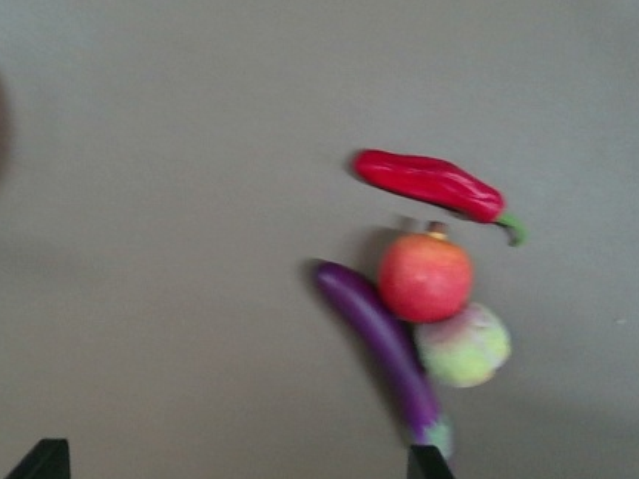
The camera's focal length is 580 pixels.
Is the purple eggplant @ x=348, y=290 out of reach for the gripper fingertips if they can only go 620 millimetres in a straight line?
no

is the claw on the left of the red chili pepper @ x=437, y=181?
yes

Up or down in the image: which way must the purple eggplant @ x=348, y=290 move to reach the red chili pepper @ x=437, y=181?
up

